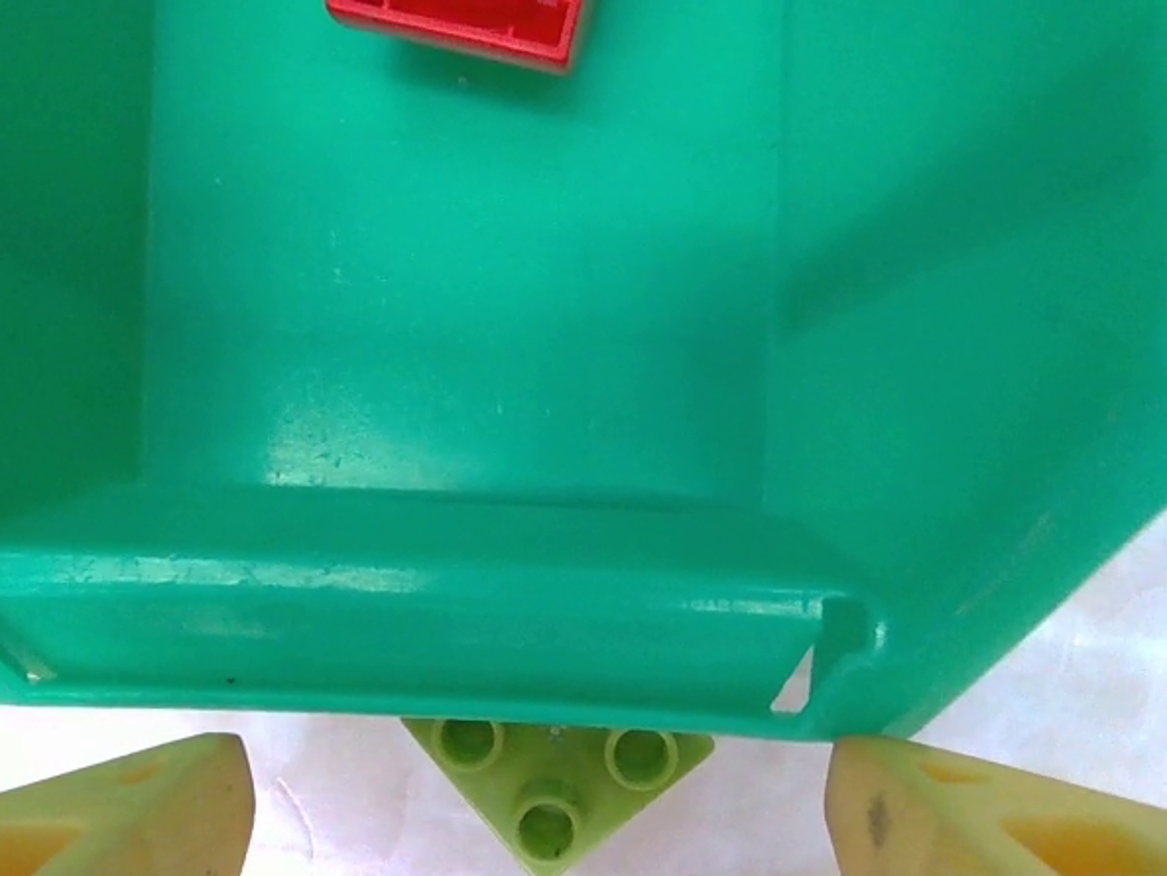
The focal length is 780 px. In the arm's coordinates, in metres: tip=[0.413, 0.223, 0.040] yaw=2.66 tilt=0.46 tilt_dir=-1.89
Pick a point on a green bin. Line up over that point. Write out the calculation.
Green bin: at (361, 373)
Spot straight below the gripper: (549, 737)
Gap right in the picture ≈ -0.030 m
Gap up in the picture ≈ 0.052 m
Picture right, in the arm's axes = (cos(yaw), sin(yaw)) = (cos(2.66), sin(2.66)) = (-0.886, 0.463)
Picture up, in the arm's axes = (-sin(yaw), cos(yaw)) = (-0.463, -0.886)
Move = gap right × picture right + gap up × picture up = -0.030 × (-0.886, 0.463) + 0.052 × (-0.463, -0.886) = (0.003, -0.060) m
New position = tip + move = (0.413, 0.223) + (0.003, -0.060) = (0.416, 0.163) m
Length of the move = √(0.003² + (-0.060)²) = 0.060 m
Lined up to begin with (within 0.02 m)? 0.060 ≥ 0.02, so no
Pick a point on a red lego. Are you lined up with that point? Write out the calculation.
Red lego: at (518, 30)
Spot straight below the gripper: (549, 737)
Gap right in the picture ≈ -0.004 m
Gap up in the picture ≈ 0.097 m
Picture right, in the arm's axes = (cos(yaw), sin(yaw)) = (cos(2.66), sin(2.66)) = (-0.886, 0.463)
Picture up, in the arm's axes = (-sin(yaw), cos(yaw)) = (-0.463, -0.886)
Move = gap right × picture right + gap up × picture up = -0.004 × (-0.886, 0.463) + 0.097 × (-0.463, -0.886) = (-0.041, -0.088) m
New position = tip + move = (0.413, 0.223) + (-0.041, -0.088) = (0.372, 0.135) m
Length of the move = √((-0.041)² + (-0.088)²) = 0.097 m
Lined up (within 0.02 m)? 0.097 ≥ 0.02, so no
